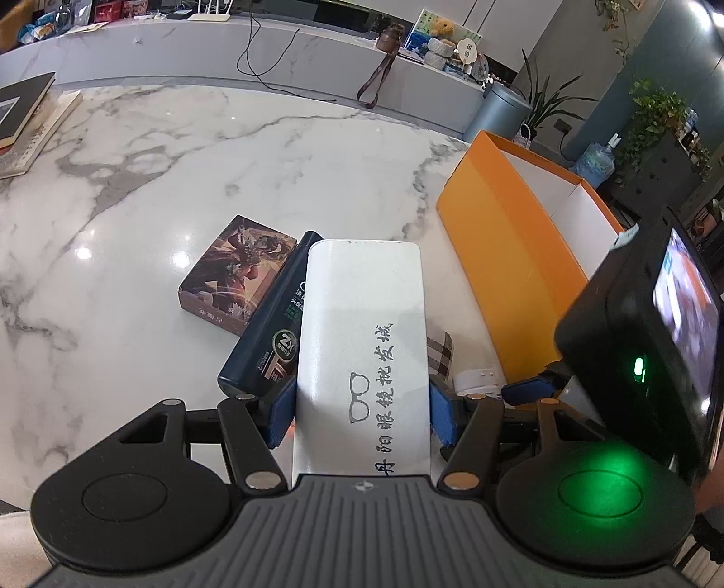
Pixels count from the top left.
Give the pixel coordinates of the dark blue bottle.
(267, 326)
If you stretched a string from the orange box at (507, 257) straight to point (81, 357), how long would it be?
34.9 cm
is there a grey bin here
yes
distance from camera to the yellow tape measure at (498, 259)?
yellow tape measure not found
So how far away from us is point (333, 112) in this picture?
46.4 cm
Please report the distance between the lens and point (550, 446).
6.4 cm
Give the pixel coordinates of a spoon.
can't see any spoon
